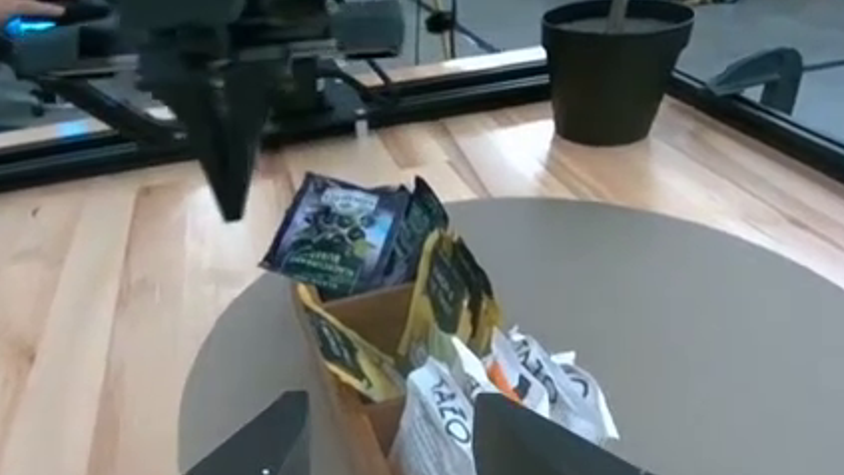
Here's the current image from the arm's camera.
More than 2.5cm wide: is that true of the dark sachet located at <336, 234>? Yes
Compare the potted plant located at <615, 38> with the dark sachet located at <336, 234>: which one is closer to the camera? Pretty sure it's the dark sachet.
